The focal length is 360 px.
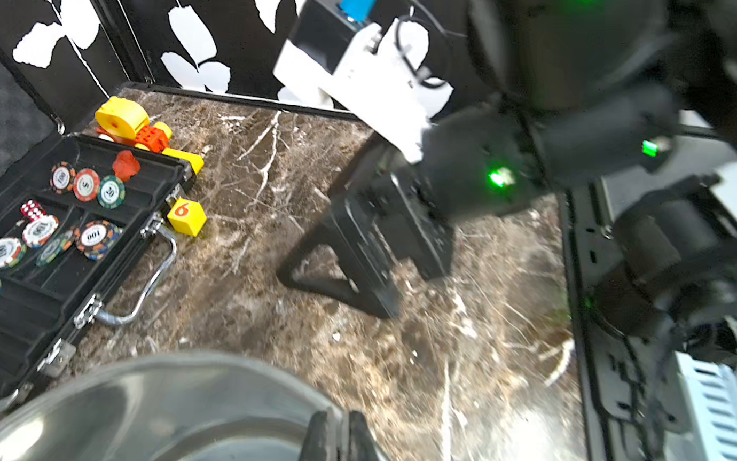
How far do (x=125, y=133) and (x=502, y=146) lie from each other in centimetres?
49.7

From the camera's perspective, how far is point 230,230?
0.428 m

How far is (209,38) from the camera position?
580 millimetres

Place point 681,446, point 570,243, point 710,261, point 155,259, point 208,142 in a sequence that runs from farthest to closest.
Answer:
point 208,142, point 570,243, point 155,259, point 681,446, point 710,261

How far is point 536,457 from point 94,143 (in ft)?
1.989

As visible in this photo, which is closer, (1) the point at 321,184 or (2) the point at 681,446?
(2) the point at 681,446

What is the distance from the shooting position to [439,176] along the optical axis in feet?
0.591

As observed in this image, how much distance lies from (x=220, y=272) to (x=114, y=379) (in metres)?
0.224

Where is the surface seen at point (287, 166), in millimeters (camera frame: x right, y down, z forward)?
(-115, -84, 491)

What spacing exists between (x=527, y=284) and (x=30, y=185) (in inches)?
23.92

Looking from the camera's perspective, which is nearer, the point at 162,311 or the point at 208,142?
the point at 162,311

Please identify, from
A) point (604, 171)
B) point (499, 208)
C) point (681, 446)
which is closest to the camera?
point (604, 171)

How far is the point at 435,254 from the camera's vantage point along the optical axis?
0.188 meters

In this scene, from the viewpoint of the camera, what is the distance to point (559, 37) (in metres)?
0.107

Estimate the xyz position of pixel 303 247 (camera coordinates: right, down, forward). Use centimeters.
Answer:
(-3.6, 0.8, 18.9)

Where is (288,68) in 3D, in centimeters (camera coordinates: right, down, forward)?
(-4.3, -8.0, 18.5)

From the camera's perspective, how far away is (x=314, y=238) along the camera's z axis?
18.0 centimetres

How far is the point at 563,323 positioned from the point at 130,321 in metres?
0.442

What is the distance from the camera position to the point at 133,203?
16.42 inches

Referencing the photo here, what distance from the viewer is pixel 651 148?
147mm

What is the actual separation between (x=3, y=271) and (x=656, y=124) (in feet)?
1.831

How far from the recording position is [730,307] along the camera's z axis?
0.269 metres

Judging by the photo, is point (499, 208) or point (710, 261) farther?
point (710, 261)
